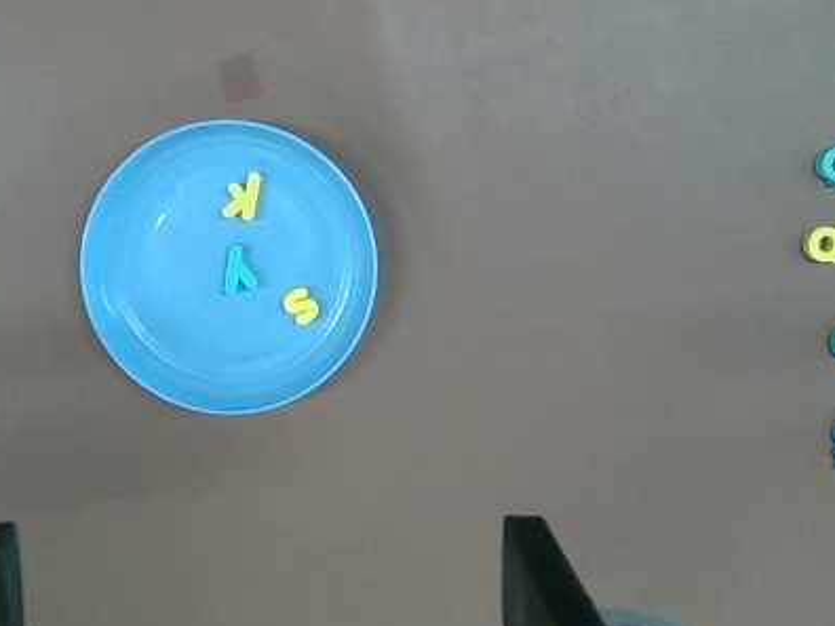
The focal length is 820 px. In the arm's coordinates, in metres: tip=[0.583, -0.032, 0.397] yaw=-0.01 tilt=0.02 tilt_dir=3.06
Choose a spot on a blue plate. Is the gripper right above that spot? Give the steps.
Blue plate: at (218, 344)
Going straight down, the gripper lands at: (312, 266)
Offset right in the picture ~ -0.066 m
Offset up in the picture ~ -0.053 m
Picture right, in the arm's axes = (cos(yaw), sin(yaw)) = (cos(-0.01), sin(-0.01)) = (1.000, -0.010)
Picture up, in the arm's axes = (-sin(yaw), cos(yaw)) = (0.010, 1.000)
Move = offset right * picture right + offset up * picture up = -0.066 * (1.000, -0.010) + (-0.053) * (0.010, 1.000) = (-0.067, -0.052) m
Goal = tip + move = (0.583, -0.032) + (-0.067, -0.052) = (0.516, -0.084) m
Length of the move = sqrt((-0.067)**2 + (-0.052)**2) = 0.085 m
Lined up (within 0.02 m)? 0.085 >= 0.02, so no
